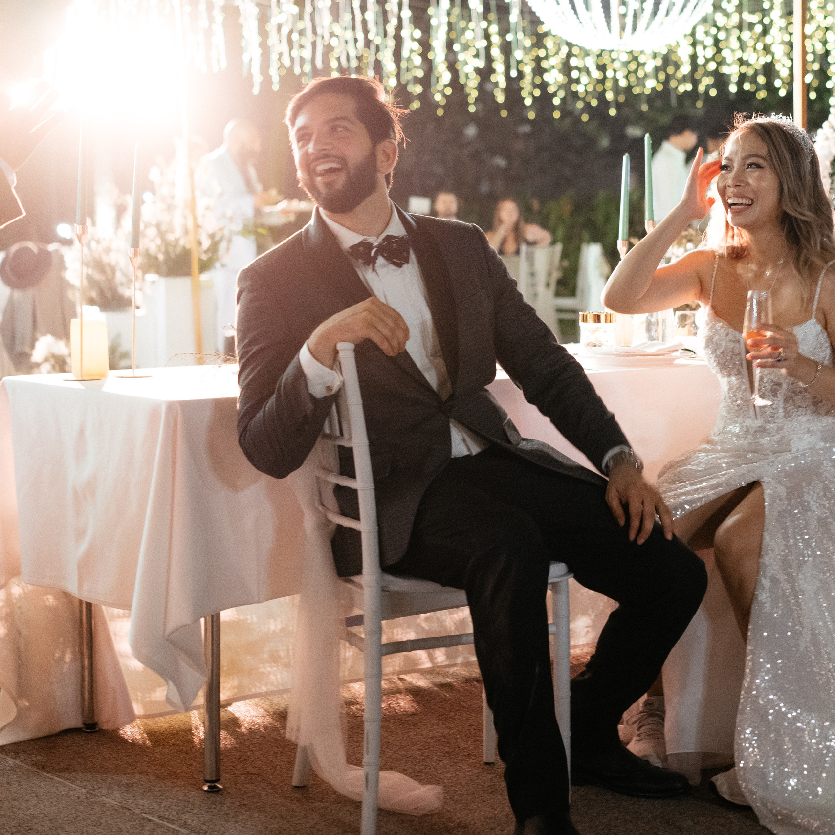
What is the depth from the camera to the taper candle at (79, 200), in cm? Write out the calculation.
Edge pixels: (80, 122), (80, 225)
True span parallel to the image plane ≈ 22.3 cm
Span in the image = 225 - 122 = 103 px
Focal length ≈ 1910 px
Depth = focal length · true span / span in the image = 1910 · 22.3 / 103 = 413.5 cm
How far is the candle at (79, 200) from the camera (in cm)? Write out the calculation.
Edge pixels: (80, 121), (80, 225)
True span parallel to the image plane ≈ 22.4 cm
Span in the image = 225 - 121 = 104 px
Depth = focal length · true span / span in the image = 1910 · 22.4 / 104 = 411.4 cm
